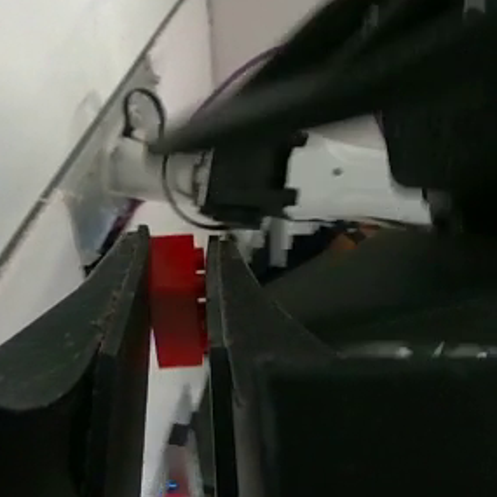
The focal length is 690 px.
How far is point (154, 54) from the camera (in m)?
0.682
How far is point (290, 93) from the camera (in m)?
0.147
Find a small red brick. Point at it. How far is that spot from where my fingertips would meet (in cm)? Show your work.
Where the fingertips would meet: pixel (179, 251), depth ≈ 14.9 cm
Small red brick: pixel (173, 302), depth ≈ 12.9 cm
Forward = object depth - fingertip depth = 12.9 - 14.9 = -2.0 cm
Right of the fingertips ≈ 0.0 cm
Down from the fingertips ≈ 0.7 cm
Straight-line distance = √(forward² + right² + down²) = √((-2.0)² + 0.0² + 0.7²) = 2.1 cm
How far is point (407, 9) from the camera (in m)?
0.164
